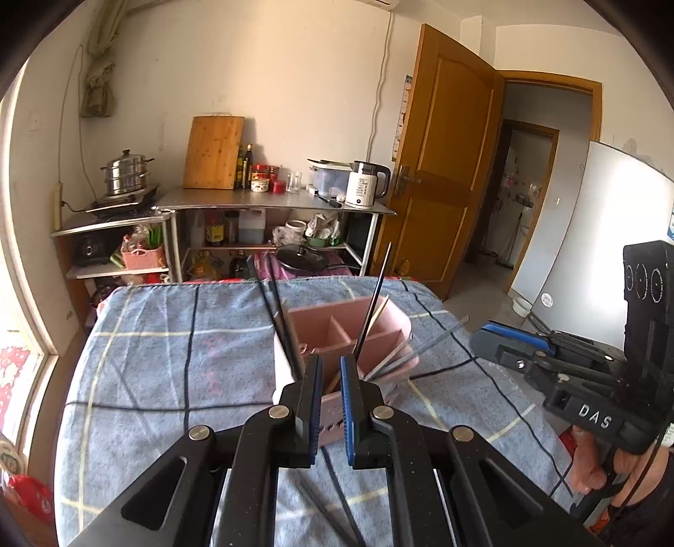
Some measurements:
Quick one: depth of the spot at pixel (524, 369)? 11 centimeters
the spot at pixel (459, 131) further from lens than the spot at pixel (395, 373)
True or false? True
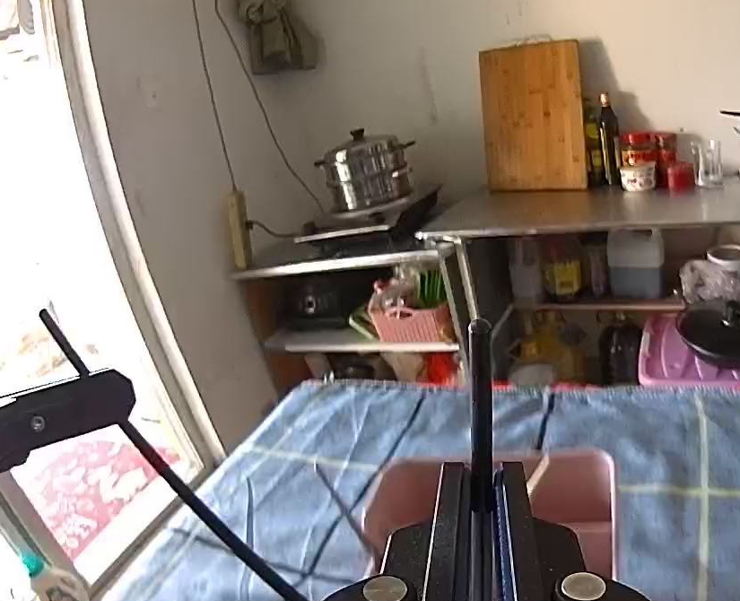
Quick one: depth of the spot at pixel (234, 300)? 171 centimeters
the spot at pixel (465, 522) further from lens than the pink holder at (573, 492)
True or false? False
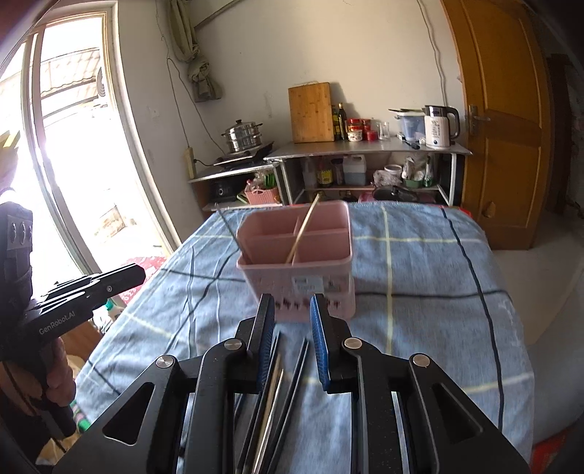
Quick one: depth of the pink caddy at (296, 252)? 30 centimeters
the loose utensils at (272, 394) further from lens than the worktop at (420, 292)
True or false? False
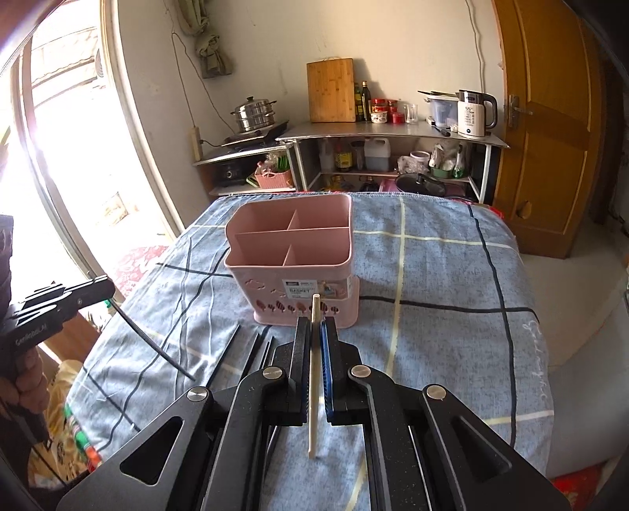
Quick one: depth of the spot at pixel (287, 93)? 137 centimeters
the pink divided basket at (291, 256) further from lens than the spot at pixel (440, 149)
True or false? False
